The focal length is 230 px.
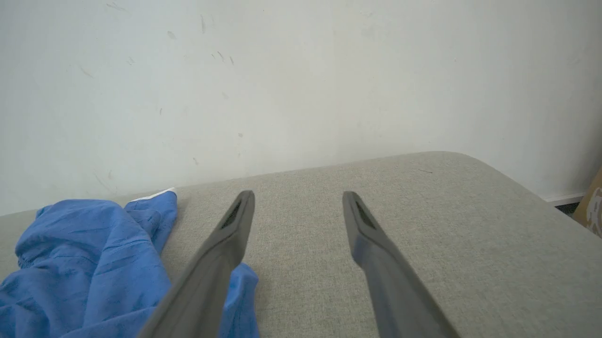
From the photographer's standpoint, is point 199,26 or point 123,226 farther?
point 199,26

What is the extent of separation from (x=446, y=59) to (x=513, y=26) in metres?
0.14

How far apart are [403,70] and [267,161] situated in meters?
0.35

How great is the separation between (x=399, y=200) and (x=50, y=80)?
69.8 cm

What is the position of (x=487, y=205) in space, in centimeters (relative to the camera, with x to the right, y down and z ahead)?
(23.1, 4.5, 28.0)

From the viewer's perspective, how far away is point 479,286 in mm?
191

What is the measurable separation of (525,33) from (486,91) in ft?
0.41

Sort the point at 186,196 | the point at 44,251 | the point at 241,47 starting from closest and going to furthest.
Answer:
the point at 44,251, the point at 186,196, the point at 241,47

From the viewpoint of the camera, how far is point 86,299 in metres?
0.20

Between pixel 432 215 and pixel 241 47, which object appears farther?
pixel 241 47

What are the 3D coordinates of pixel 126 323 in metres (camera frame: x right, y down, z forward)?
(-0.120, 0.107, 0.155)

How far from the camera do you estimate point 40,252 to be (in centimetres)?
23.9

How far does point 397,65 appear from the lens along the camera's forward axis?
1.504ft

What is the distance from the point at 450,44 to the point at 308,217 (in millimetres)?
440

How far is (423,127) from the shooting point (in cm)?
52.4

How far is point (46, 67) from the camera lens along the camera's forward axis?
0.44 metres

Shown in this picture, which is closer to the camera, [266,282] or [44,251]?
[266,282]

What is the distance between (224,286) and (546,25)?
2.281 feet

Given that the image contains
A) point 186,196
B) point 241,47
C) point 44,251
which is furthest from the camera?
point 241,47

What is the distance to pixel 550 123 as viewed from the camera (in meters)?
0.52

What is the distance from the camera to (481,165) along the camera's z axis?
384 millimetres

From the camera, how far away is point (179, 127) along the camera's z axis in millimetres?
512

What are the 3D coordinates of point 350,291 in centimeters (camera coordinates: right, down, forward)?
(4.3, 10.6, 19.8)
